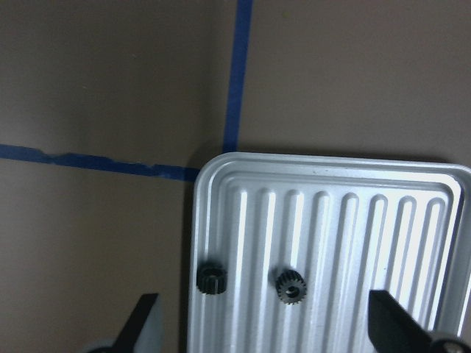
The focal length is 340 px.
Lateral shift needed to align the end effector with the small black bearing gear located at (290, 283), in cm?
right 2.5 cm
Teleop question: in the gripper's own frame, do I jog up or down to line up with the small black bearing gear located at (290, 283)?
down
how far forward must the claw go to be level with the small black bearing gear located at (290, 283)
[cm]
approx. 7.9 cm
